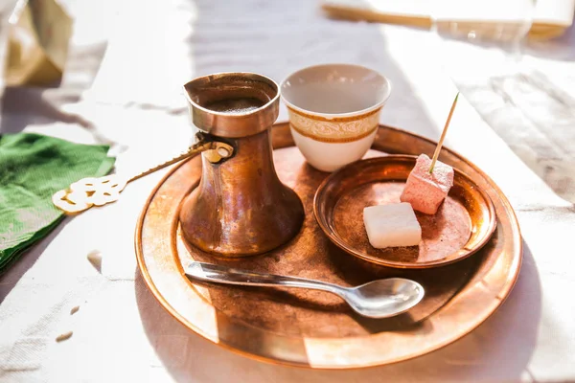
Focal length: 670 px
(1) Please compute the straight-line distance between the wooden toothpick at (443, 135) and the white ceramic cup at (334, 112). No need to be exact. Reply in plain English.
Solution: roughly 9 cm
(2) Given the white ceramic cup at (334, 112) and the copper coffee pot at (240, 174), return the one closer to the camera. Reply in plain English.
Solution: The copper coffee pot.
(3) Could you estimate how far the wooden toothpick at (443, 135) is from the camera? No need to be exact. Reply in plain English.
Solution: Roughly 38 cm.
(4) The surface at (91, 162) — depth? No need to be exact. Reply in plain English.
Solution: Depth: 44 cm.
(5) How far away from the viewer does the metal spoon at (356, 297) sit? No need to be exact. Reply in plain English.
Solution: Its depth is about 33 cm.
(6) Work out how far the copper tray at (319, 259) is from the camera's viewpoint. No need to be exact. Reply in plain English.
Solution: I'd estimate 36 cm.
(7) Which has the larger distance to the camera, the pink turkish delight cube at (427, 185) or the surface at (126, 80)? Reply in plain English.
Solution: The surface at (126, 80) is the farther one.
